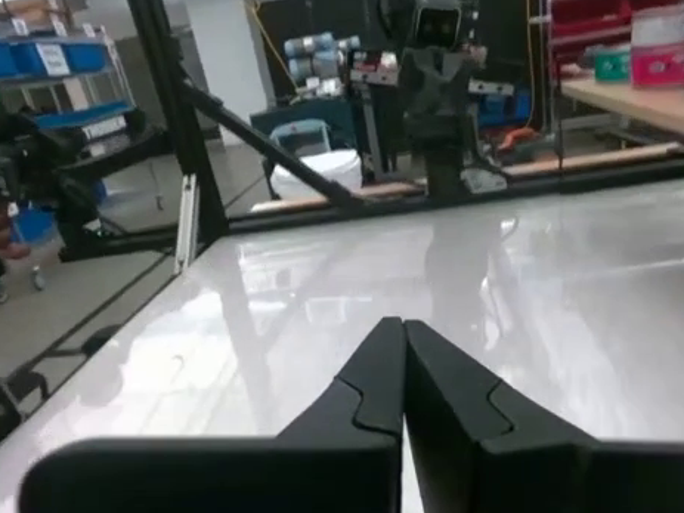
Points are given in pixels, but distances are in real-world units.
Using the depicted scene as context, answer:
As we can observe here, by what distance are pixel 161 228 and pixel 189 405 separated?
20.11 inches

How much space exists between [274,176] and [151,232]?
1739 millimetres

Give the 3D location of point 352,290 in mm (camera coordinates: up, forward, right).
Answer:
(-36, 503, 11)

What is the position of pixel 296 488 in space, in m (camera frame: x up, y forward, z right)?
(-0.017, 0.035, -0.003)

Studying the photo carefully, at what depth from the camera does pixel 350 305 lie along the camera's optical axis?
1.551ft

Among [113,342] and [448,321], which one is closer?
[448,321]

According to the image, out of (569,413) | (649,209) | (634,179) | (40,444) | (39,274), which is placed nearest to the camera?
(569,413)

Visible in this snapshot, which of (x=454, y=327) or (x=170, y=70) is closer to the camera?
(x=454, y=327)

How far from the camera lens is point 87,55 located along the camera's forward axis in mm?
4053

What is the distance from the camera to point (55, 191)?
2.485 feet

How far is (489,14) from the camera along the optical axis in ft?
13.685

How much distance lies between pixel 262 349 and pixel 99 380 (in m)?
0.146

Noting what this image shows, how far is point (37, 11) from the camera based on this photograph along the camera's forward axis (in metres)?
3.676

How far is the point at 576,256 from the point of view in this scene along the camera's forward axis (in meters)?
0.477

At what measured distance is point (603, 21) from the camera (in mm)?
3700

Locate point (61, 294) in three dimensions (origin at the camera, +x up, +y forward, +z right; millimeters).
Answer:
(-252, 3181, -1834)

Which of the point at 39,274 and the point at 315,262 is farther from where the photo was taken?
the point at 39,274

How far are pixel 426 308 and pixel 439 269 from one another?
0.269 feet

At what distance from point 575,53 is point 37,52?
4.194 m

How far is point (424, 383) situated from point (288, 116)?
2776 millimetres

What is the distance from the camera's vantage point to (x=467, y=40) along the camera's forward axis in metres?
0.494

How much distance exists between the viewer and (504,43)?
13.758ft

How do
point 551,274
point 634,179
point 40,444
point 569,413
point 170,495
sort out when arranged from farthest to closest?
point 634,179 > point 551,274 > point 40,444 > point 569,413 > point 170,495
